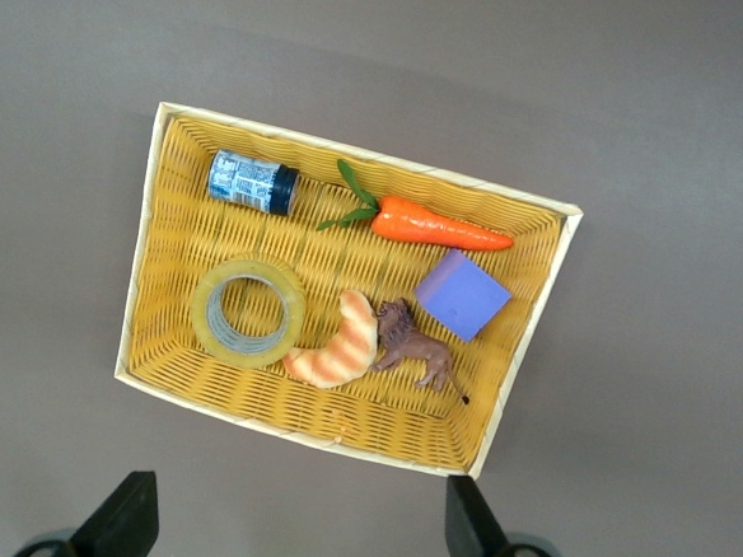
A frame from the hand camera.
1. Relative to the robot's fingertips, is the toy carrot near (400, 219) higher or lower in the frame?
Higher.
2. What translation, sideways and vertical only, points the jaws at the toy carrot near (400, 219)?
Right 0.072 metres, then up 0.107 metres.
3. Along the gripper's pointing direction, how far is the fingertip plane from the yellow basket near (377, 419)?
Around 0.359 metres.
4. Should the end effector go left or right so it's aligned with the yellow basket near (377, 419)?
Right.
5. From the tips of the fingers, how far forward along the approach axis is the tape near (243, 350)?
Around 0.345 metres.
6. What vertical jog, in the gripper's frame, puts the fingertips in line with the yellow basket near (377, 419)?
Down 0.104 metres.
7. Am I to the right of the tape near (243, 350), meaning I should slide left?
Yes.
